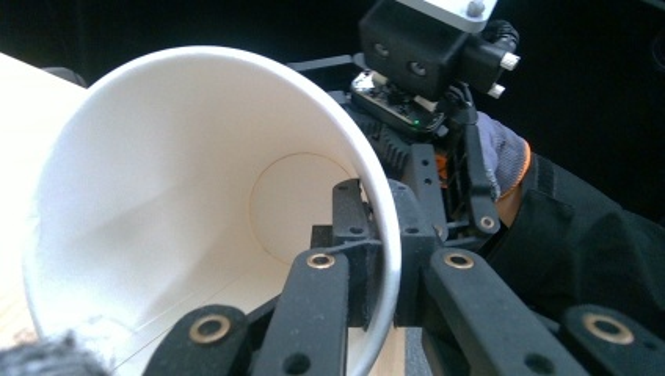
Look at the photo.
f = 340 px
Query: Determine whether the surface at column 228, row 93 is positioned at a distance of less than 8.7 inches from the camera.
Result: yes
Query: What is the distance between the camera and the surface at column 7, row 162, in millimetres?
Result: Roughly 286 millimetres.
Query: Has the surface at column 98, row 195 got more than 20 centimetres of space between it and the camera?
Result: no
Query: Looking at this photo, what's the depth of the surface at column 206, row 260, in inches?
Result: It's roughly 6 inches from the lens.
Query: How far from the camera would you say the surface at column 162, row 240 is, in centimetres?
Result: I'd say 15 centimetres.
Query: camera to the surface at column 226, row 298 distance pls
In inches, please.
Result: Somewhere near 6 inches.
